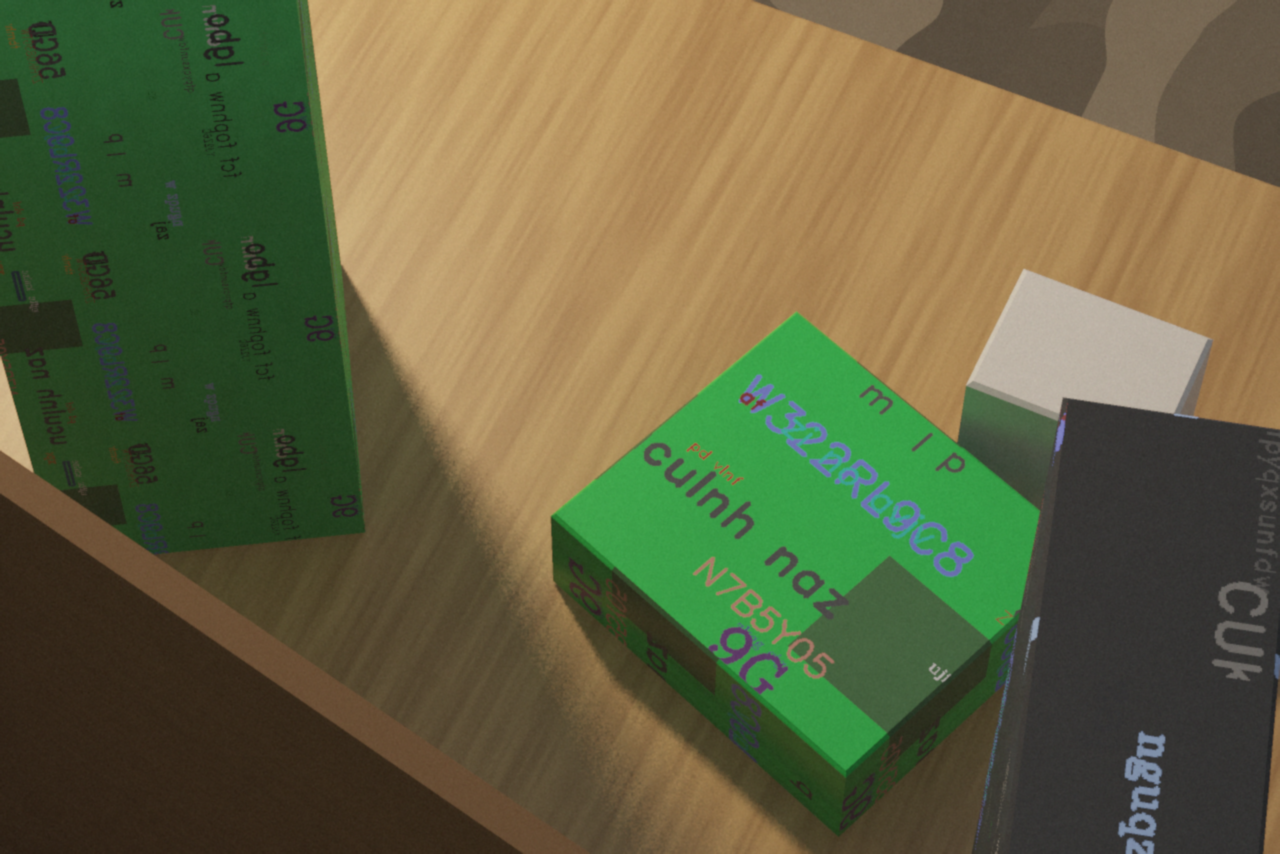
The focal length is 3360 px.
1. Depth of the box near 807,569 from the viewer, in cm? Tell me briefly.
The camera is 65.9 cm from the box near 807,569.
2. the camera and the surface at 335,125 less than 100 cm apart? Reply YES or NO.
YES.
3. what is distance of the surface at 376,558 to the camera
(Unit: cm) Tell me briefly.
The depth is 69.2 cm.
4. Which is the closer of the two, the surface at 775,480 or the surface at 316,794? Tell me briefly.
Going with the surface at 316,794.
